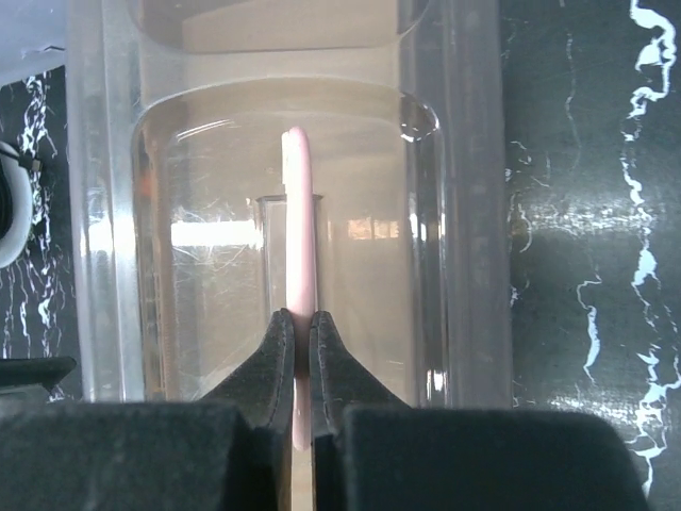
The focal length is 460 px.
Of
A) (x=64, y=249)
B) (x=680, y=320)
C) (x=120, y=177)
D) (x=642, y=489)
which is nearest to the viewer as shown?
(x=642, y=489)

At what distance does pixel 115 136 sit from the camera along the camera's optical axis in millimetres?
241

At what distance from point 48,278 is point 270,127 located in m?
0.561

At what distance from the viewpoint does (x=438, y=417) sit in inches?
1.33

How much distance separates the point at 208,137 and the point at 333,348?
184 mm

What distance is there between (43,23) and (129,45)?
0.403 meters

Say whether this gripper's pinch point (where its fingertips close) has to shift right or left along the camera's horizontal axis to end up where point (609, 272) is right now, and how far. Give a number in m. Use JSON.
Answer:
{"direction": "right", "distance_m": 0.220}

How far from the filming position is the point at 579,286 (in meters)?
0.378

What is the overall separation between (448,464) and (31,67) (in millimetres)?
797

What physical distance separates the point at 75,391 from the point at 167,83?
562 mm

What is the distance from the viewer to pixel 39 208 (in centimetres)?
64.6

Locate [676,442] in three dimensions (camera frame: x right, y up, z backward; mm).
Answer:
(250, -140, -357)

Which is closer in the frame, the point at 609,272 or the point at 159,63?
the point at 159,63

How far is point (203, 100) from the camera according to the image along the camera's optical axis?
243 mm

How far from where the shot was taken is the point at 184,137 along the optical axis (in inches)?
9.90

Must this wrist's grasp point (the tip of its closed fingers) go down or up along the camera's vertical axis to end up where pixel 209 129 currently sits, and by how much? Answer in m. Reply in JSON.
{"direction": "up", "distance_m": 0.090}

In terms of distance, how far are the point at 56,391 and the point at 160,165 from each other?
0.557m

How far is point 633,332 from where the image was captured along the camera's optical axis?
0.365 m

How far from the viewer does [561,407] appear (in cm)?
38.6

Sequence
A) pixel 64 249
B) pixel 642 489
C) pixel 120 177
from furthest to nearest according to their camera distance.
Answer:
pixel 64 249 > pixel 120 177 > pixel 642 489

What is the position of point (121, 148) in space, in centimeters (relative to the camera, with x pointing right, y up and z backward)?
(-11.8, 5.8, -24.1)

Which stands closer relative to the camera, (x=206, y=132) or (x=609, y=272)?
(x=206, y=132)

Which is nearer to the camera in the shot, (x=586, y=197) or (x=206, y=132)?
(x=206, y=132)

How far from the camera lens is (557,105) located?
0.380 metres

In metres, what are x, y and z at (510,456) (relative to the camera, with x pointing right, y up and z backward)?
(0.012, -0.014, -0.032)

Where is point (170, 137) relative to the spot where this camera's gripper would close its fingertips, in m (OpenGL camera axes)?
(-0.083, 0.086, -0.102)

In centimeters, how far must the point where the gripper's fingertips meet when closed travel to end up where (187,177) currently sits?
14.0
